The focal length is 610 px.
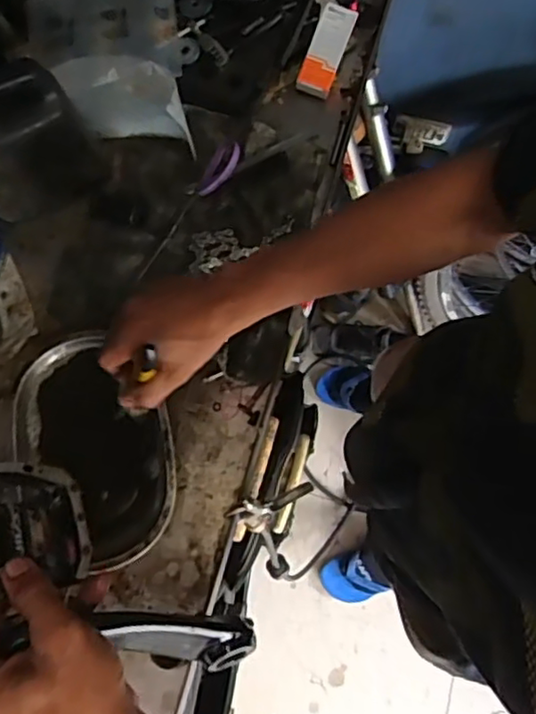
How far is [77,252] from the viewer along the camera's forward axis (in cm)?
67.2

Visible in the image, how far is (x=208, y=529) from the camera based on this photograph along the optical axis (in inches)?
23.90

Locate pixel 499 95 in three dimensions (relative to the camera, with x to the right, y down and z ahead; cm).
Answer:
(43.7, -49.4, 107.8)

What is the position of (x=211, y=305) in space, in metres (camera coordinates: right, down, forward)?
(-0.047, -0.044, 0.511)

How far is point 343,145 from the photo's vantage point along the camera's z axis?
26.27 inches

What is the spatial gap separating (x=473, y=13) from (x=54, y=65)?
0.683 meters

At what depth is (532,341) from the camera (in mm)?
366

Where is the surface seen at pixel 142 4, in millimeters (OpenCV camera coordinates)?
(-134, -373, 607)

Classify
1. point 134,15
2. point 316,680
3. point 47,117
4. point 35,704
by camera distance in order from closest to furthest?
1. point 35,704
2. point 47,117
3. point 134,15
4. point 316,680

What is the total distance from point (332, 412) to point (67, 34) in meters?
1.022

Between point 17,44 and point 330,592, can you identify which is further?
point 330,592

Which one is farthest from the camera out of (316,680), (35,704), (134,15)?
(316,680)

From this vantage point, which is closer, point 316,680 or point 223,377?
point 223,377

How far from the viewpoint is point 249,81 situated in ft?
2.069

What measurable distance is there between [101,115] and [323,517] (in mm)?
1023

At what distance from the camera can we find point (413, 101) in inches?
45.09

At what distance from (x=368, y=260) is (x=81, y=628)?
32.0 cm

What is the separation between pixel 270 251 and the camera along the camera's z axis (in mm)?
512

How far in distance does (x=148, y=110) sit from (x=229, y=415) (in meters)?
0.351

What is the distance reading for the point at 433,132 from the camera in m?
1.248

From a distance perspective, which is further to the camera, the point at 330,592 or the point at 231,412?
the point at 330,592

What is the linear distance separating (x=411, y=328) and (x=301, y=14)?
0.841 m

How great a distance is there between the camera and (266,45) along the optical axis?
631mm
